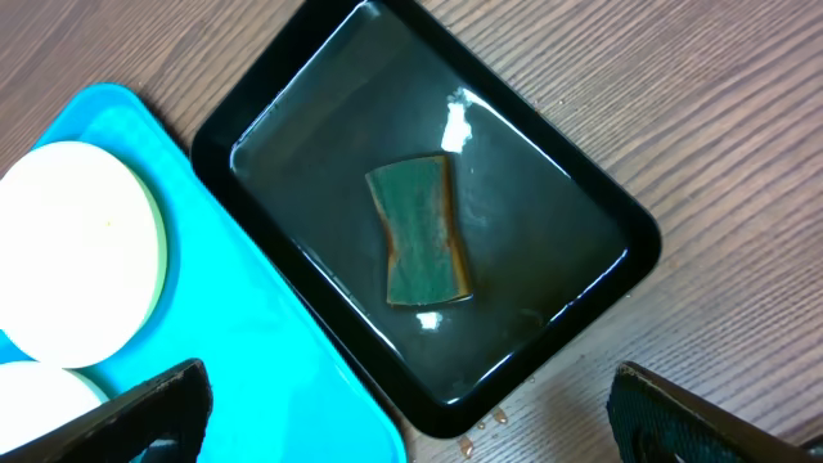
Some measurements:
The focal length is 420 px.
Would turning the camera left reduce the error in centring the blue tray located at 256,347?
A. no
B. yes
B
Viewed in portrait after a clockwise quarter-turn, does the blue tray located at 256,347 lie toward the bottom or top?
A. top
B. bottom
A
